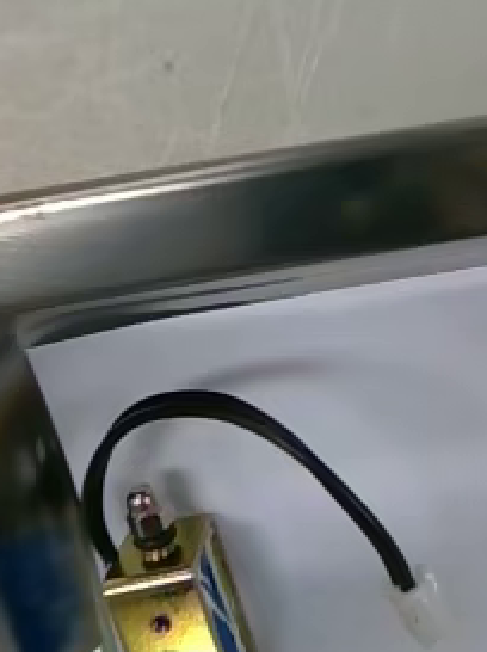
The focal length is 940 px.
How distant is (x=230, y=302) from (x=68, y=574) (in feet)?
0.15

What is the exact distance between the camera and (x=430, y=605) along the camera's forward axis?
0.460 feet

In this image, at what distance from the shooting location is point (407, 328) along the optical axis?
0.13 metres

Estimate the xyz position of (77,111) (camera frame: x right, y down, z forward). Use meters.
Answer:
(-0.022, -0.028, 0.126)

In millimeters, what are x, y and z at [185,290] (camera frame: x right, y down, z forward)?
(-6, -4, 102)

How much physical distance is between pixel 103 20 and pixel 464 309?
0.201 feet

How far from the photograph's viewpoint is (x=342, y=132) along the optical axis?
125 mm

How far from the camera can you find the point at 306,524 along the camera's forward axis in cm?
13.8

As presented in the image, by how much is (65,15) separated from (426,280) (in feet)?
0.19

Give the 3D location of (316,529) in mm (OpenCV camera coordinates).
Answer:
(11, 30, 138)

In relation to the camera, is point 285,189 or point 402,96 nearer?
point 285,189

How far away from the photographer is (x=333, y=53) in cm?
12.2

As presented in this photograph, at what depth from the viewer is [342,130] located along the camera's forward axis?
0.409 ft

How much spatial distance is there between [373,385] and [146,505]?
0.04m

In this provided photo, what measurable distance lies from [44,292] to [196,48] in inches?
1.64

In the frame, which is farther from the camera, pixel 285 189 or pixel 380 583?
pixel 380 583

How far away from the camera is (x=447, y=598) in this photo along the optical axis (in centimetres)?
14.0

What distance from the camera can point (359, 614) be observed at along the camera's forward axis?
141 mm

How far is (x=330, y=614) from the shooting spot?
141 mm

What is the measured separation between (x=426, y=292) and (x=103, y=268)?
0.05 metres
